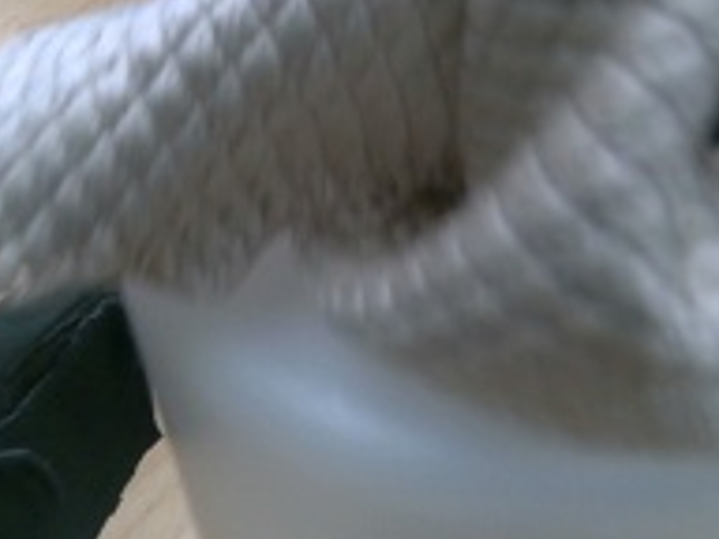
Could you estimate how far pixel x=31, y=9 is from the camera? I need it in cm. Digits only.
Answer: 35.4
Compare the depth of pixel x=95, y=454 and pixel x=421, y=61; which is closer to the camera?
Answer: pixel x=421, y=61
Are the camera and pixel x=278, y=24 separated by more than 9 cm? Write 1 for yes and 0 for no.
Answer: 0
Please verify whether the lens is less than 10 cm from pixel x=301, y=166. Write 1 for yes and 0 for no.
Answer: 1
From pixel x=278, y=24, how far is pixel x=95, y=454? I need it in cm. Digits only.
Answer: 4.8
Pixel x=20, y=529 — depth? I need it in cm. Digits only.
Answer: 7.2
